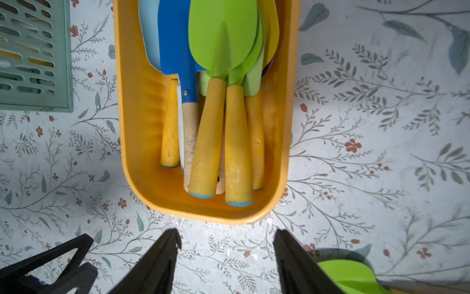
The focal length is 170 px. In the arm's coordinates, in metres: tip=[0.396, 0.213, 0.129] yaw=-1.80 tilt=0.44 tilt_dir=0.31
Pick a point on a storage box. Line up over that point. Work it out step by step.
Storage box: at (155, 183)
Where the gripper would land: (241, 204)
Gap right in the image ≈ -0.107 m
Gap up in the image ≈ -0.001 m
Image right, in the arm's axes = (cos(yaw), sin(yaw)) = (cos(-1.80), sin(-1.80)) = (-0.227, -0.974)
Image up, in the arm's axes = (-sin(yaw), cos(yaw)) = (0.974, -0.227)
Move = gap right × image right + gap up × image up = -0.107 × (-0.227, -0.974) + (-0.001) × (0.974, -0.227) = (0.023, 0.104) m
Goal = tip + move = (0.396, 0.213) + (0.023, 0.104) = (0.419, 0.317) m
Length of the move = √(0.023² + 0.104²) = 0.107 m
Lined up before the move (within 0.02 m)? 0.107 ≥ 0.02, so no
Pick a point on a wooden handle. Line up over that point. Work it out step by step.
Wooden handle: at (239, 165)
Where the gripper would land: (241, 204)
Gap right in the image ≈ -0.004 m
Gap up in the image ≈ 0.029 m
Image right, in the arm's axes = (cos(yaw), sin(yaw)) = (cos(-1.80), sin(-1.80)) = (-0.227, -0.974)
Image up, in the arm's axes = (-sin(yaw), cos(yaw)) = (0.974, -0.227)
Move = gap right × image right + gap up × image up = -0.004 × (-0.227, -0.974) + 0.029 × (0.974, -0.227) = (0.029, -0.003) m
Goal = tip + move = (0.396, 0.213) + (0.029, -0.003) = (0.425, 0.210) m
Length of the move = √(0.029² + (-0.003)²) = 0.029 m
Lined up before the move (within 0.02 m)? 0.029 ≥ 0.02, so no
